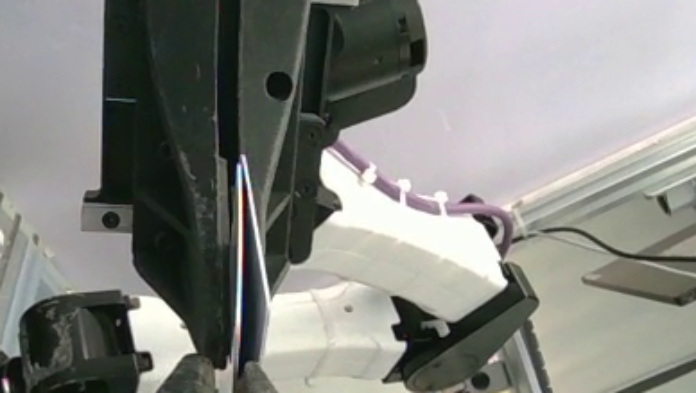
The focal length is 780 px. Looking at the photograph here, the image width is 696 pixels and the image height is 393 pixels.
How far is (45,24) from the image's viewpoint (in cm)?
65.2

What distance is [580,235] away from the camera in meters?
0.83

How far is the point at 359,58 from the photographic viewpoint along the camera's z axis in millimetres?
329

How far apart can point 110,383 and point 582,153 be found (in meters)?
0.57

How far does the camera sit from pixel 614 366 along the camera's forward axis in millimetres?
3269

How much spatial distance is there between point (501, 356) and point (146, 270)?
62.6cm

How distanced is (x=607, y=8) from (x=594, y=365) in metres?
2.79

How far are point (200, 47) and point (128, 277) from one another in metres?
0.64

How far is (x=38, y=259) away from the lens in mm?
749

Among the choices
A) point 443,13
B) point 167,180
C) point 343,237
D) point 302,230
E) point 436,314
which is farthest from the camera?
point 443,13

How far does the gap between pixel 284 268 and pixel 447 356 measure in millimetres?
333

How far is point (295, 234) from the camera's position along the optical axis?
0.26m

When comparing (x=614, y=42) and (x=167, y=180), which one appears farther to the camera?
(x=614, y=42)

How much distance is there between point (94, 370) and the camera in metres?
0.45

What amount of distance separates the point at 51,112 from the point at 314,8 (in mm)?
509

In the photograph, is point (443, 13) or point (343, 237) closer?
point (343, 237)

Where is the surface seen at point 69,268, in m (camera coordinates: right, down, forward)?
(-0.296, 0.075, 0.788)

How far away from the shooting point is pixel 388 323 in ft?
1.81

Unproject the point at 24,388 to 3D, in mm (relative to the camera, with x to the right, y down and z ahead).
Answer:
(-210, 124, 471)

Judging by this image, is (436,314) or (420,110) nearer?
(436,314)

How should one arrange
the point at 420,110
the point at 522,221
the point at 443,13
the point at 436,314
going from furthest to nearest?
the point at 522,221 > the point at 420,110 > the point at 443,13 > the point at 436,314

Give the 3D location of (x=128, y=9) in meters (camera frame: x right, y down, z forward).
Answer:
(-0.066, -0.056, 0.232)

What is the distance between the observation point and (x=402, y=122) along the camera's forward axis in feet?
2.59
